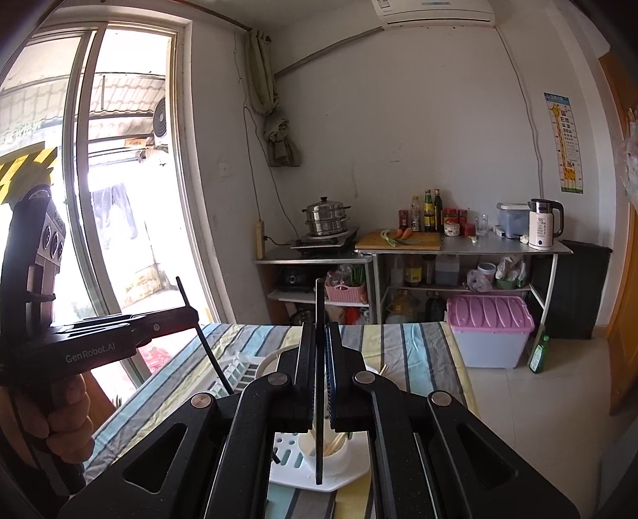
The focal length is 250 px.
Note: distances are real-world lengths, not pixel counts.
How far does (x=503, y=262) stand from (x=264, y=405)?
61.00 inches

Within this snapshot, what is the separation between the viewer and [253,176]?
4.816ft

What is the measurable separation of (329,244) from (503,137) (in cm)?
131.3

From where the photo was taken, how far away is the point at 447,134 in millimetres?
1201

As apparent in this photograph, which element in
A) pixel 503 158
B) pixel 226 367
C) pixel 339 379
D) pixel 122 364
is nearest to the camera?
pixel 339 379

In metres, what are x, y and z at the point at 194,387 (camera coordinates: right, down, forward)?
(-0.279, 0.271, 0.462)

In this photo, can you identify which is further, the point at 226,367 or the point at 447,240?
the point at 447,240

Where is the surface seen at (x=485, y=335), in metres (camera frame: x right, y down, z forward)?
(0.872, 0.352, 1.023)

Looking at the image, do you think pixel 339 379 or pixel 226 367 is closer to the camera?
pixel 339 379

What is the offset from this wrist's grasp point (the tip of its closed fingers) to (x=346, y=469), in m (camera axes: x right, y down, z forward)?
(0.040, 0.244, 0.126)

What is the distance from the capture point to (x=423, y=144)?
1.29m

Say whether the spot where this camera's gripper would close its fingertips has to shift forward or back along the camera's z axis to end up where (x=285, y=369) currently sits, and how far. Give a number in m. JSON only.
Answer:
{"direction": "back", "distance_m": 0.039}

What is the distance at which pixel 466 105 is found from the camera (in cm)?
106.8

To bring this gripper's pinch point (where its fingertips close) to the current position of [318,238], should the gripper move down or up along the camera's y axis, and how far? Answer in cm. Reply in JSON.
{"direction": "up", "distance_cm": 20.3}

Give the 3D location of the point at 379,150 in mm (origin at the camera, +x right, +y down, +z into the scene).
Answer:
(404, -761, 1428)

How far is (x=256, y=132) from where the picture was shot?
1447mm

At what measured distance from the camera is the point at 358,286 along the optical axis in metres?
1.32

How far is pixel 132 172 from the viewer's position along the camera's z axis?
2307 mm

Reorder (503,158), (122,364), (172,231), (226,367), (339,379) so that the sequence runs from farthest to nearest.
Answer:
(172,231), (503,158), (122,364), (226,367), (339,379)

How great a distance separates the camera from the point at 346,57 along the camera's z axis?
49.32 inches

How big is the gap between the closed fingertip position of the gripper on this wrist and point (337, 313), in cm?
157.2

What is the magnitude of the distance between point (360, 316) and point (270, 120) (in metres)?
1.49

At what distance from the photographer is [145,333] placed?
0.12 m

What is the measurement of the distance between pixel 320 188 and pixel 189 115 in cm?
101.9

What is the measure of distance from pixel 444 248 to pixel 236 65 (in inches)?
67.09

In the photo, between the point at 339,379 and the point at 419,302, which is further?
the point at 419,302

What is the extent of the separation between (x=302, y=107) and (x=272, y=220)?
2.857ft
